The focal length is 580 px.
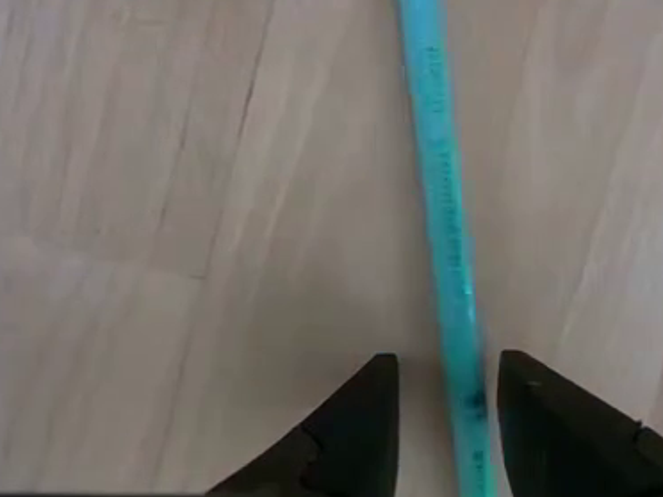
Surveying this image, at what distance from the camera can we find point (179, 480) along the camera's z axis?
95mm

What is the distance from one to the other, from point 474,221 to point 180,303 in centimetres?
5.1

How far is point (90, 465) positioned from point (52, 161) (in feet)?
0.16

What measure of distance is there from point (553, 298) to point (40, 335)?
8.6 centimetres

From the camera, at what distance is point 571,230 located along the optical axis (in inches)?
4.02

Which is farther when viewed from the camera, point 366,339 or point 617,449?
point 366,339

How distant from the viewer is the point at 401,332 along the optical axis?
0.10 metres

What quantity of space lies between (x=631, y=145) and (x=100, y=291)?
0.10 meters

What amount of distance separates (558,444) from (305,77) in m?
0.07

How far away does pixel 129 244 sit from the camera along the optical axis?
0.307 feet

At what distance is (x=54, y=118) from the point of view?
0.09 meters

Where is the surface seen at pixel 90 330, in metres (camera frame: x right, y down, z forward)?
(-0.038, 0.013, 0.093)

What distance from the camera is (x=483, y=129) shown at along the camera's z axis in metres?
0.10

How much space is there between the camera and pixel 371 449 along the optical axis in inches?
2.58

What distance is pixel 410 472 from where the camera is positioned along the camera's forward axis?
6.0 centimetres

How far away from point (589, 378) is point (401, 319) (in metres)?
0.04

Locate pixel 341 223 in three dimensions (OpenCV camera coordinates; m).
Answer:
(0.002, -0.004, 0.097)

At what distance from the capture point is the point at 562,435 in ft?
0.23

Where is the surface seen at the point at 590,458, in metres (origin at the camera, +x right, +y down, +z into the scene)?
(0.030, 0.024, 0.062)

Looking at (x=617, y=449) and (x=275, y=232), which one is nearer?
(x=617, y=449)
